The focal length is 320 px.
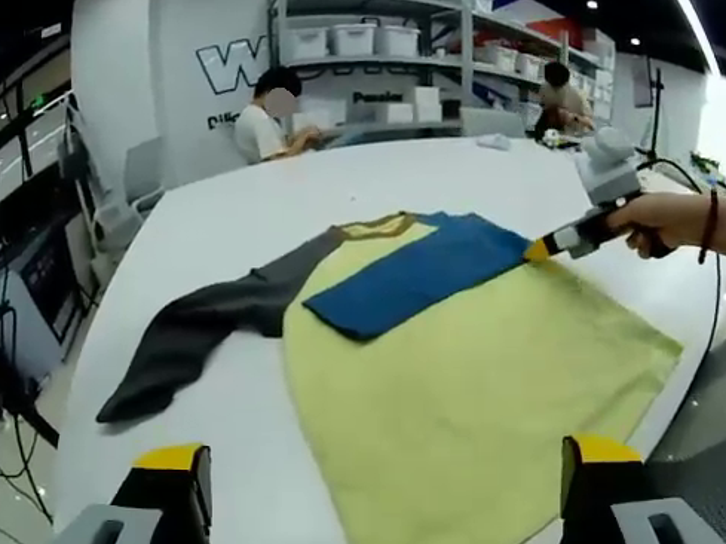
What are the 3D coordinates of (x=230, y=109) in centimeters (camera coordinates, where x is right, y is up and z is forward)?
(-109.8, 135.6, 219.2)

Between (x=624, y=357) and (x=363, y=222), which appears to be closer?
(x=624, y=357)

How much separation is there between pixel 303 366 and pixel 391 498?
132mm

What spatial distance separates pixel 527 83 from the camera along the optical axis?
2896 millimetres

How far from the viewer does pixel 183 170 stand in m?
2.214

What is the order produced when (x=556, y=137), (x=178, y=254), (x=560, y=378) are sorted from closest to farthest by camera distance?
(x=560, y=378)
(x=178, y=254)
(x=556, y=137)

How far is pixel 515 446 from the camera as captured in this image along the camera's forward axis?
17.3 cm

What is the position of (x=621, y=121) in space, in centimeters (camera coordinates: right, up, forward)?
(368.1, 237.1, 305.3)

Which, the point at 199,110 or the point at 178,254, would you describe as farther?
the point at 199,110

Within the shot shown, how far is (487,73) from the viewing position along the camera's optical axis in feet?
8.913

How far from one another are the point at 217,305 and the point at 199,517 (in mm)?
283

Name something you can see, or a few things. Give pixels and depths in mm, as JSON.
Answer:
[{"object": "yellow shirt", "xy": [468, 378], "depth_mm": 229}, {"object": "white table", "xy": [260, 214], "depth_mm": 574}]

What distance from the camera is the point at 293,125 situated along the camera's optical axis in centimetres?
193.8

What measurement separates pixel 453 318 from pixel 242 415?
208 millimetres

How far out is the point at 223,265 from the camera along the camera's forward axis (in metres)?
0.422

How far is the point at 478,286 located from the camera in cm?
33.1

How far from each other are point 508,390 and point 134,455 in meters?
0.316

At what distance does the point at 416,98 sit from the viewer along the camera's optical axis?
89.98 inches
